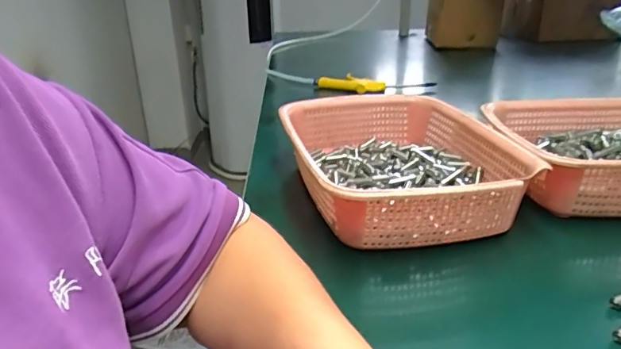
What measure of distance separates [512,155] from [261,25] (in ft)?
6.018

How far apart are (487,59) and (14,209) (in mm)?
1345

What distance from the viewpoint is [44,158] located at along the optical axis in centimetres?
22.0

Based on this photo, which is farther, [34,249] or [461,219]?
[461,219]

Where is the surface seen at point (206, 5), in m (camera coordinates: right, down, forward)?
(-0.492, -0.795, 2.325)

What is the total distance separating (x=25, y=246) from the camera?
209mm

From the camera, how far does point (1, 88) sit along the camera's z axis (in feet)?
0.700

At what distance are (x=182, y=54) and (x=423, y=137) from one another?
92.01 inches

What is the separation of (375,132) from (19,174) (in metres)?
0.515

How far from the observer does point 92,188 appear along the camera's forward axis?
24.8 cm

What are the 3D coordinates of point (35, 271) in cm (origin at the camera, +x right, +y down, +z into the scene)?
(-11.6, 4.1, 20.8)

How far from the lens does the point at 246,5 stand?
2.162 meters

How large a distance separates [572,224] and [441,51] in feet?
3.534

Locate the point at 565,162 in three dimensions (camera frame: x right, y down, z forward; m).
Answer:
(0.235, -0.011, 0.454)

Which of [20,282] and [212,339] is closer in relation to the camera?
[20,282]

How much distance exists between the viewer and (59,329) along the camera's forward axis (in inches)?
8.20

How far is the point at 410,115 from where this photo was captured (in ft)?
2.199

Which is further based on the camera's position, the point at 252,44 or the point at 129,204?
the point at 252,44

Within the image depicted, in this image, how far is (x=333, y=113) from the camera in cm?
65.5

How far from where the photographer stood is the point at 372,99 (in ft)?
2.181

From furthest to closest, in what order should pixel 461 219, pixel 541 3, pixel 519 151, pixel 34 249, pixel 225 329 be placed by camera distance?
pixel 541 3 → pixel 519 151 → pixel 461 219 → pixel 225 329 → pixel 34 249

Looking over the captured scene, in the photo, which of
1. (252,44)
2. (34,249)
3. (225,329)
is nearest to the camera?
(34,249)

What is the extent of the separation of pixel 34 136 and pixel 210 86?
2.271 metres
